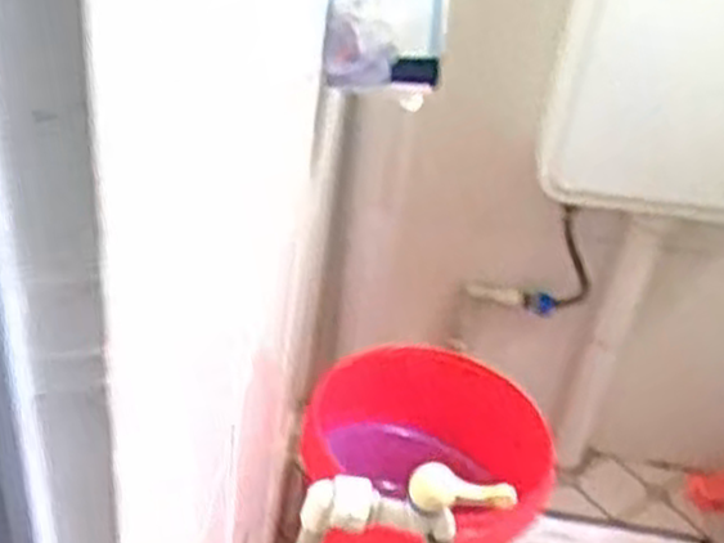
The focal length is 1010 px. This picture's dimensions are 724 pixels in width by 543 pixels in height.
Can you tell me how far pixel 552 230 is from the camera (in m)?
1.440

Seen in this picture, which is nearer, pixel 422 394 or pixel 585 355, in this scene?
pixel 422 394

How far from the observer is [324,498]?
747mm

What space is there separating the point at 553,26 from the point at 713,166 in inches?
9.72

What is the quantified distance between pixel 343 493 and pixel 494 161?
0.763 metres

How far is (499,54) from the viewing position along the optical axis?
1.298 m

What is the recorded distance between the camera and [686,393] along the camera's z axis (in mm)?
1610

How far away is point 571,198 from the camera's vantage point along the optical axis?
130.6 cm

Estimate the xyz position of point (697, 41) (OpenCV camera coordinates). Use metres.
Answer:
(0.349, -0.239, 1.161)

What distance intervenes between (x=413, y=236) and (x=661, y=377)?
44.1cm

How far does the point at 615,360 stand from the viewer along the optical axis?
155.6cm

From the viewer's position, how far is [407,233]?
4.994 ft

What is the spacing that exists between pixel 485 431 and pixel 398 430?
4.17 inches

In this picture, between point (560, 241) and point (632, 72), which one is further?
point (560, 241)

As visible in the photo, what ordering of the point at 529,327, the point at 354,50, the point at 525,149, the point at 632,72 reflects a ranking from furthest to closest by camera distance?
the point at 529,327, the point at 525,149, the point at 632,72, the point at 354,50

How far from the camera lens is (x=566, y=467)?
1.667 m

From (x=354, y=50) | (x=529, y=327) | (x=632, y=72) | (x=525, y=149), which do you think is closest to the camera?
(x=354, y=50)

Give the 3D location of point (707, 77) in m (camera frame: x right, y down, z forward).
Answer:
(0.368, -0.205, 1.185)

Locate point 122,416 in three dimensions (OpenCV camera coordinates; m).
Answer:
(-0.164, 0.099, 0.671)

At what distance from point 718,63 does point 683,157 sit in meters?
0.121

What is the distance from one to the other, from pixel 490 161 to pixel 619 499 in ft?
1.982

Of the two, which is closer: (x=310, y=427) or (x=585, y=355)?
(x=310, y=427)

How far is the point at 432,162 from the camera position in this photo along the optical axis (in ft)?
4.750
